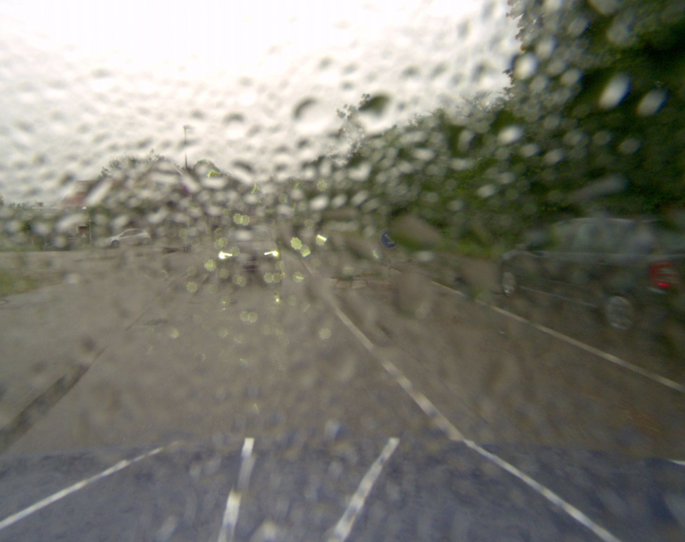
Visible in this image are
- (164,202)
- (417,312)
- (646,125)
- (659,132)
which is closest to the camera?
(417,312)

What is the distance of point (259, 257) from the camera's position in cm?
1098

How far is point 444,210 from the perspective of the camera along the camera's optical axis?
20.9 meters

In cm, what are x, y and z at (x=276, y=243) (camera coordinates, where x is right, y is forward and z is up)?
(-218, 1353, 86)

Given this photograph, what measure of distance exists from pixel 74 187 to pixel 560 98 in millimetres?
46388

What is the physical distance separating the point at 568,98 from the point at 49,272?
16.8 metres

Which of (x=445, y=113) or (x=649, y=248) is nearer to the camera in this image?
(x=649, y=248)

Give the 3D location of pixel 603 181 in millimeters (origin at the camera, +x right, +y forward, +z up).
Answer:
(7502, 14531, 2770)

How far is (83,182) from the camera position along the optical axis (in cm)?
4290

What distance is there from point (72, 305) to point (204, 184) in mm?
32476

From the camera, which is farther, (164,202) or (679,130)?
(164,202)

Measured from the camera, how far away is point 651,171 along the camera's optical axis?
44.3 feet

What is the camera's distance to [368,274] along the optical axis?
13.1 m

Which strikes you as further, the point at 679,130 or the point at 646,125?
the point at 646,125

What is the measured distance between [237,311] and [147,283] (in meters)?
4.67

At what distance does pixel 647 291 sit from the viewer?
18.1 feet

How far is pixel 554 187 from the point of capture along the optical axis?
14712 millimetres

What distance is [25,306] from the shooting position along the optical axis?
297 inches

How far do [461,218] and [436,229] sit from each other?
2.96 m

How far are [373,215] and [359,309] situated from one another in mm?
28690

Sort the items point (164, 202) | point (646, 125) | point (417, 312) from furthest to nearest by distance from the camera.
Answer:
point (164, 202)
point (646, 125)
point (417, 312)

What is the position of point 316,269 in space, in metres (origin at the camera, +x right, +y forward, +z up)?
(-0.99, 14.34, 0.08)

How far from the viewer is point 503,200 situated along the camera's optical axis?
1677 cm
